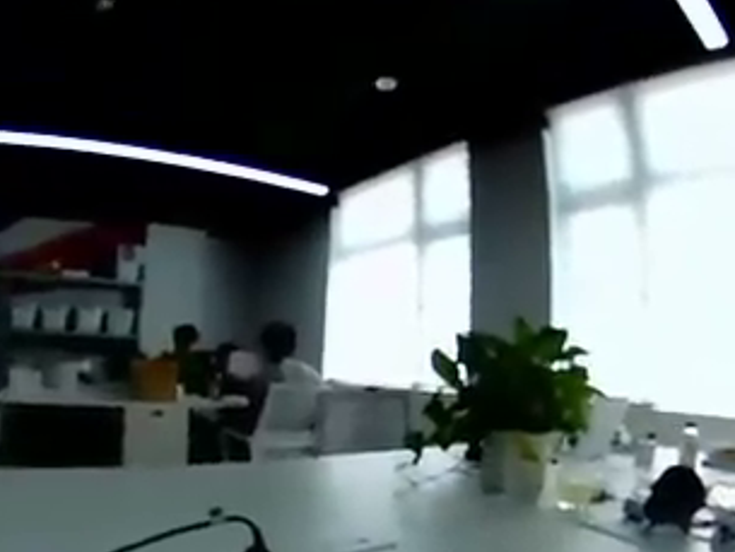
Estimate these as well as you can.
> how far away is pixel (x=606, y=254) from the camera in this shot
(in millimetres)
about 2640mm
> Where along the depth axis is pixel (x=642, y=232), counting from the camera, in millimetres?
about 2479mm
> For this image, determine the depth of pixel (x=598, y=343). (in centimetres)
about 259.2cm
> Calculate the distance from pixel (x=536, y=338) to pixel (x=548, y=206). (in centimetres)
about 216.3cm
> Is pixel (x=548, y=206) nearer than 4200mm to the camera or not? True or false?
true
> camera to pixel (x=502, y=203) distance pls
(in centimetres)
about 325.5cm
